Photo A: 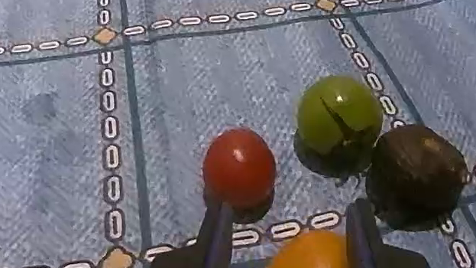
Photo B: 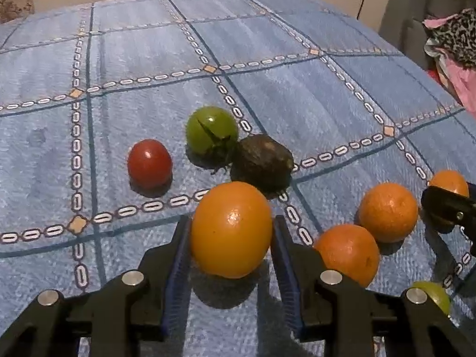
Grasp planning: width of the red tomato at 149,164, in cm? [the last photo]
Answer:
2.7 centimeters.
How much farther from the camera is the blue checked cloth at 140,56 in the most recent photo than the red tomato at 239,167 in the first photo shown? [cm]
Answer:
11.0 centimeters.
